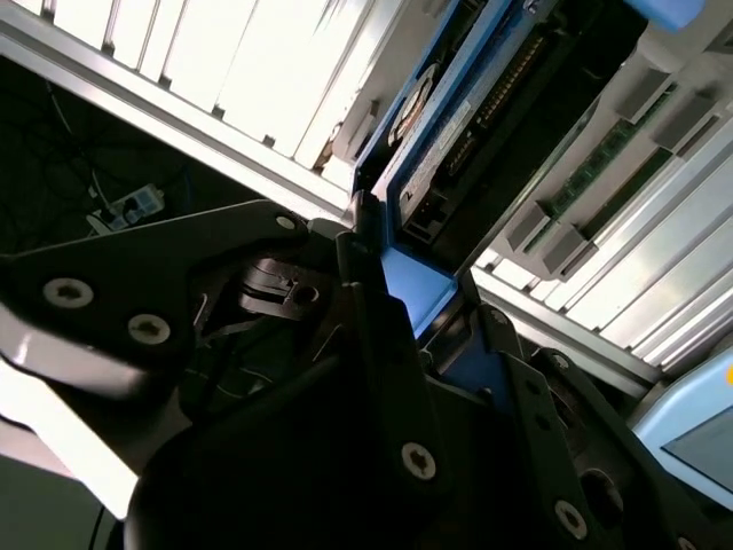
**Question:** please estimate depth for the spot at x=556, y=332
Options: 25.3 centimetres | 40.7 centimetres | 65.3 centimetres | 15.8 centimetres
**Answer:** 40.7 centimetres

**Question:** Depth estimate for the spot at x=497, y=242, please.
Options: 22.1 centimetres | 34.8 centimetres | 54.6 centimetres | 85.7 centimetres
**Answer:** 34.8 centimetres

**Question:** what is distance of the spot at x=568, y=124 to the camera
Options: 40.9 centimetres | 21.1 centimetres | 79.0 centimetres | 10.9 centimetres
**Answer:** 10.9 centimetres

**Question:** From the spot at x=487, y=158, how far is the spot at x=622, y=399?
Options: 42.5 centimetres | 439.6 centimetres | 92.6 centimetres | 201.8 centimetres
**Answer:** 42.5 centimetres

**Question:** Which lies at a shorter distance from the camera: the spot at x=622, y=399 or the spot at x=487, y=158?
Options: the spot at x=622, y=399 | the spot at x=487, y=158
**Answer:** the spot at x=487, y=158

